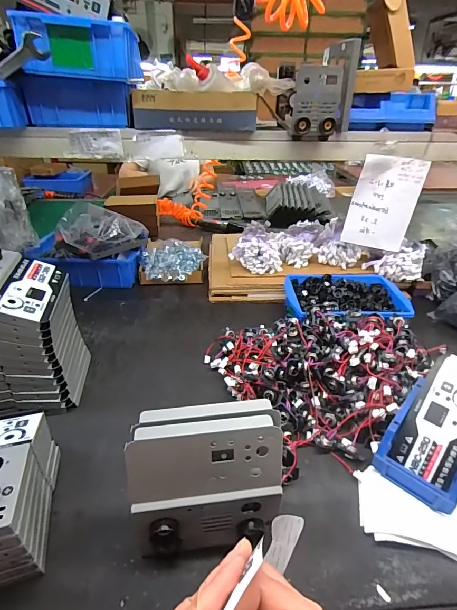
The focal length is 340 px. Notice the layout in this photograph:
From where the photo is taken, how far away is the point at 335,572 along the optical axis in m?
0.383

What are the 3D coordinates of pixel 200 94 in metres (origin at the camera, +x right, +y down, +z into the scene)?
(-0.056, -0.422, 0.692)

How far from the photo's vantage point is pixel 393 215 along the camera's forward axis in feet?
2.738

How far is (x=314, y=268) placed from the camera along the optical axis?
3.111 feet

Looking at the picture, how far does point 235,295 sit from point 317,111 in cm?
43.7

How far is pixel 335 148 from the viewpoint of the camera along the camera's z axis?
0.773 metres

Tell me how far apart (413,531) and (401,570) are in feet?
0.162

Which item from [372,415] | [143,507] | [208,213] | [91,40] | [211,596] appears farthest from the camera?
[208,213]

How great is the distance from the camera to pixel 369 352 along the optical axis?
0.562m

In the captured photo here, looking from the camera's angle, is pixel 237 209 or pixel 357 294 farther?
pixel 237 209

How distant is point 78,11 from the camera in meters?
0.617

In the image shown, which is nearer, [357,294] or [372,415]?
[372,415]

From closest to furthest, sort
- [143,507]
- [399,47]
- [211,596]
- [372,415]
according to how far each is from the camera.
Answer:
[211,596]
[143,507]
[372,415]
[399,47]

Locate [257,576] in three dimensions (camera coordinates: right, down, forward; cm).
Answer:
(1.9, 17.6, 22.4)

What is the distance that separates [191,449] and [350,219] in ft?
2.367

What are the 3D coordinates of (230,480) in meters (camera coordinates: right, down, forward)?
(0.002, 0.180, 0.355)

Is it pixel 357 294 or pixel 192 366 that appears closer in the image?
pixel 192 366

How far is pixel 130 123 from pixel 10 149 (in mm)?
253

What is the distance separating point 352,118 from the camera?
29.62 inches

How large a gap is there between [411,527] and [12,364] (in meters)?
0.574

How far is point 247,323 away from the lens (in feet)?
2.738

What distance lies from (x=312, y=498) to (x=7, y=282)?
0.519 m

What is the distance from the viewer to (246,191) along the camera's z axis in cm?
177.9
